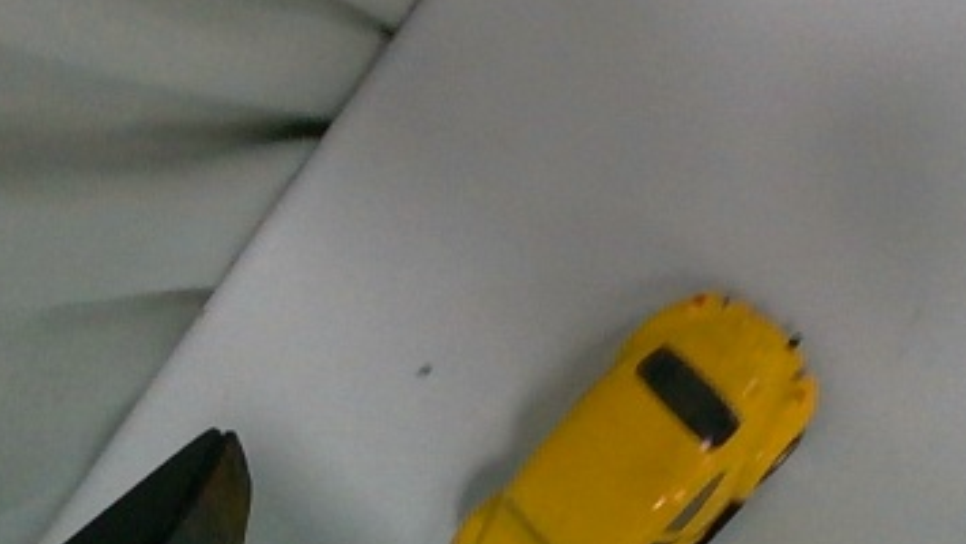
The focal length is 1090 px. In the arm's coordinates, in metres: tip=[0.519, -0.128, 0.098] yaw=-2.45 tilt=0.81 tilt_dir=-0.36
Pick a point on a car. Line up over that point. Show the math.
Car: at (708, 398)
Going straight down, the gripper lands at: (938, 408)
Error right in the image ≈ -0.044 m
Error up in the image ≈ 0.002 m
Image right, in the arm's axes = (cos(yaw), sin(yaw)) = (cos(-2.45), sin(-2.45)) = (-0.770, -0.638)
Image up, in the arm's axes = (-sin(yaw), cos(yaw)) = (0.638, -0.770)
Move = error right × image right + error up × image up = -0.044 × (-0.770, -0.638) + 0.002 × (0.638, -0.770) = (0.035, 0.027) m
New position = tip + move = (0.519, -0.128) + (0.035, 0.027) = (0.554, -0.101) m
Length of the move = √(0.035² + 0.027²) = 0.044 m
Lined up already (within 0.02 m)? 0.044 ≥ 0.02, so no
